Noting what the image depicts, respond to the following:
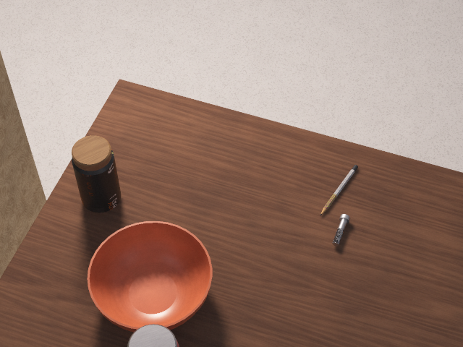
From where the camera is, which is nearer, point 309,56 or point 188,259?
point 188,259

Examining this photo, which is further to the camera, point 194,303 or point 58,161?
point 58,161

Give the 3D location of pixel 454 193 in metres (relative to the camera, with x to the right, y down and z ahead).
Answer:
(0.349, 0.031, 1.318)

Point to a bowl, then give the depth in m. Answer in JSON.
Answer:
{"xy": [150, 275], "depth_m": 1.225}

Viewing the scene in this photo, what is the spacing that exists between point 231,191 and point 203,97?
1.031m

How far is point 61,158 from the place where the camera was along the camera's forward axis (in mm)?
2195

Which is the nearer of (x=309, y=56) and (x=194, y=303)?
(x=194, y=303)

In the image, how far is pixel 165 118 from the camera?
1.409 metres

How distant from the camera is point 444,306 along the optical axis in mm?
1200

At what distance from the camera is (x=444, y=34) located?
8.102 ft

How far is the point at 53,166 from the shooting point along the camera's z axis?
218.0 centimetres

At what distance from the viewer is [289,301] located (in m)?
1.204

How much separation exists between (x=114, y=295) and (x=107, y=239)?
0.080 metres

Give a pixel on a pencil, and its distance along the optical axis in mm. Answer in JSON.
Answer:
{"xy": [339, 189], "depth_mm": 1314}

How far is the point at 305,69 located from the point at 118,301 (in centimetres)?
133.6

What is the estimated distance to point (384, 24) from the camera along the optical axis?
2.495m

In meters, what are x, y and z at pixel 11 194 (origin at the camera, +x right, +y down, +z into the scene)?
(-0.455, 0.044, 1.747)

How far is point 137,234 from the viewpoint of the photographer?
1.224 meters

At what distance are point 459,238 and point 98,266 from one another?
0.537m
